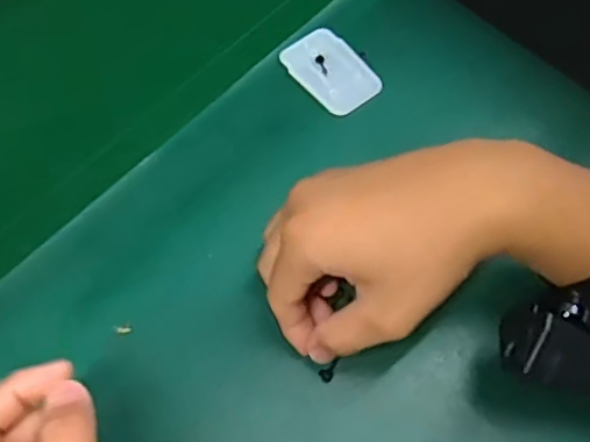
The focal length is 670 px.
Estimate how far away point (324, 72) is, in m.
0.457
